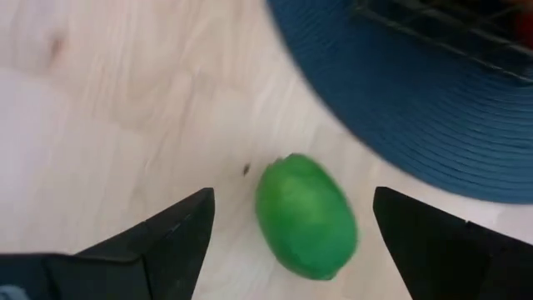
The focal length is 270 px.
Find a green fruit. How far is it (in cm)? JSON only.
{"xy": [306, 217], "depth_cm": 12.2}
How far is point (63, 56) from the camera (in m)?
0.15
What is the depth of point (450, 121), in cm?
17.9
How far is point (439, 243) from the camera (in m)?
0.07
